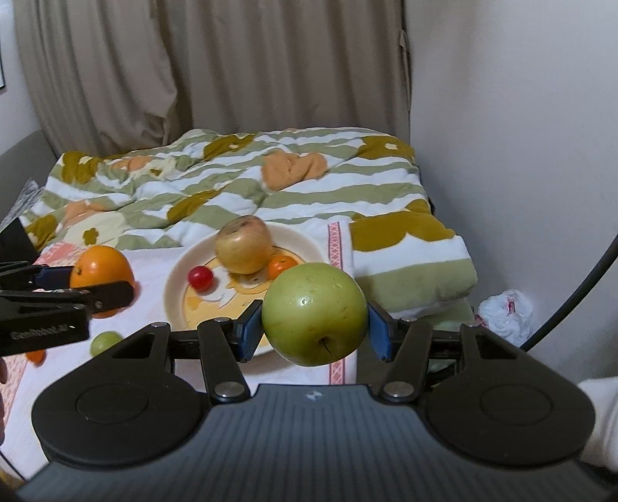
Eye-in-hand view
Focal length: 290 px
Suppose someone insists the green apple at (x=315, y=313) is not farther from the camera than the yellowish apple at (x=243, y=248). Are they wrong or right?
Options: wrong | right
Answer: right
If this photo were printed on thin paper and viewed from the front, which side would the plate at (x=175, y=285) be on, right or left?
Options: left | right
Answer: left
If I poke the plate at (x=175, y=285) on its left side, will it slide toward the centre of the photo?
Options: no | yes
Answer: yes
